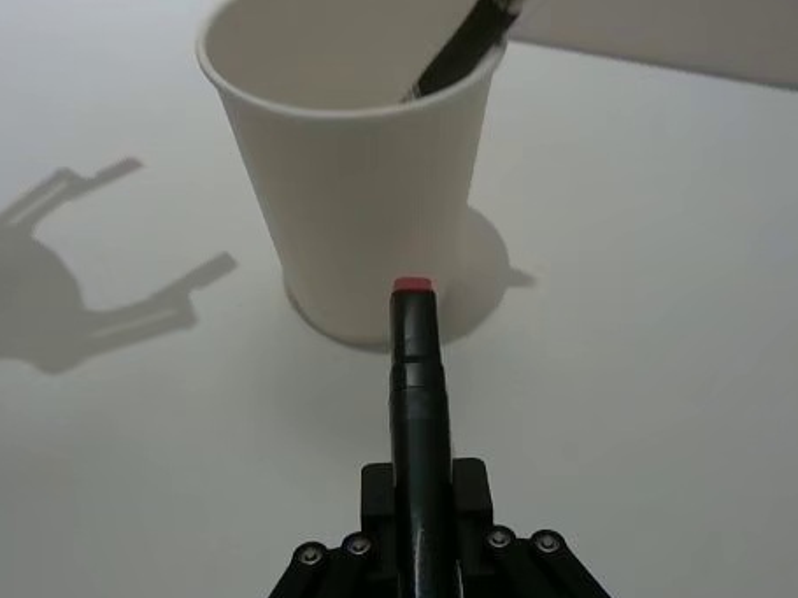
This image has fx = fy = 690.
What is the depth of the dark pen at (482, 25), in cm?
19.3
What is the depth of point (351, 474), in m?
0.23
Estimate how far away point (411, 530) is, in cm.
14.5
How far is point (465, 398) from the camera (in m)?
0.25
